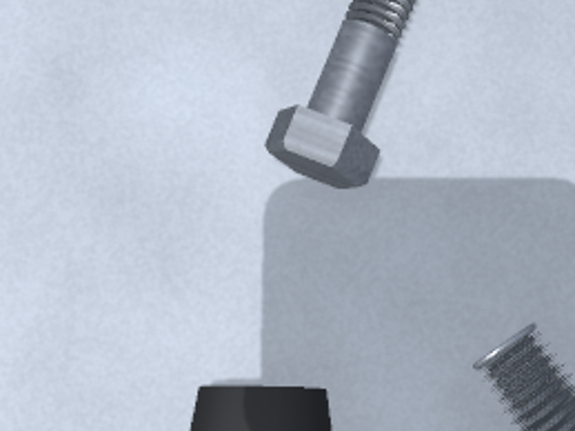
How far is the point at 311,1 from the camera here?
0.139 m

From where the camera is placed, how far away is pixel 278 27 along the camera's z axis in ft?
0.454

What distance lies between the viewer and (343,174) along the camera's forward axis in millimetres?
122

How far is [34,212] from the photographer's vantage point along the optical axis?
5.39 inches
